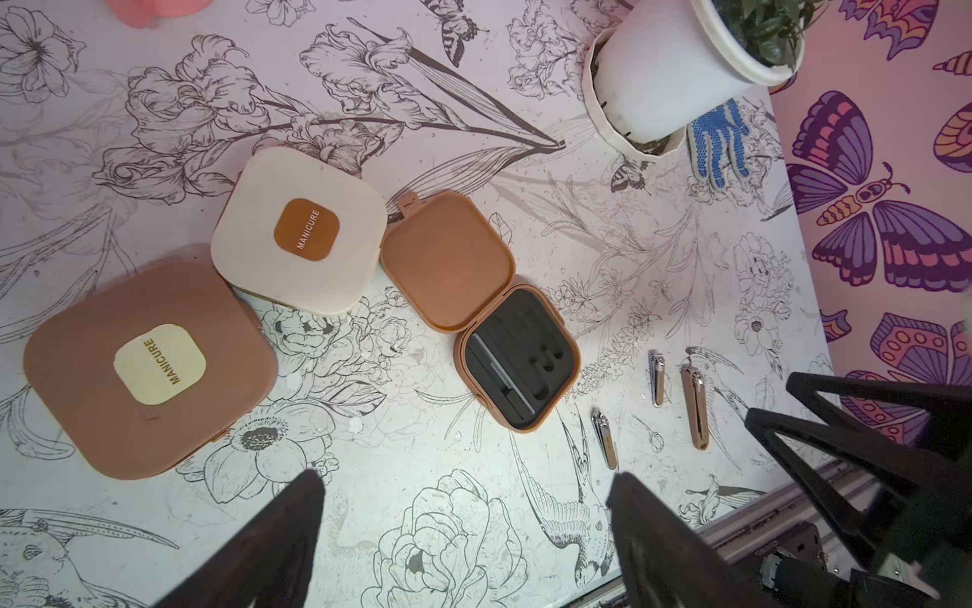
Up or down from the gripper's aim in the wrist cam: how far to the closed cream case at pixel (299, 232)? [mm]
14 millimetres up.
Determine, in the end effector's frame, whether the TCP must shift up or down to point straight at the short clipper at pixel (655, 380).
Down.
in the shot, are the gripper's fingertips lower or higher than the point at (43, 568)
Higher.
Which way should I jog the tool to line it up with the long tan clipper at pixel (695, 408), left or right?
Right.
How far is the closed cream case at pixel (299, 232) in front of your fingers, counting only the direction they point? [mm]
190 millimetres.
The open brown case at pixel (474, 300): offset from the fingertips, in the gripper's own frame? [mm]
4 millimetres to the right, 58 millimetres down, 224 millimetres forward.
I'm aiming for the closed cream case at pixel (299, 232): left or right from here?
Left.
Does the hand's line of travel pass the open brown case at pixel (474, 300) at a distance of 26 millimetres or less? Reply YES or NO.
NO.
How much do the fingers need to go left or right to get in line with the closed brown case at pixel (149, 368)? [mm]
198 millimetres to the left.
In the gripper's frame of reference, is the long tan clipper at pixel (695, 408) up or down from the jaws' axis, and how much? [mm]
197 millimetres down.
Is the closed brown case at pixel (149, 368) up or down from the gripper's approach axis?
Down.
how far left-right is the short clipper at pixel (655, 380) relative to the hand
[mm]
213 millimetres to the right.
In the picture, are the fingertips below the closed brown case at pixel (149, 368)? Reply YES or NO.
YES.
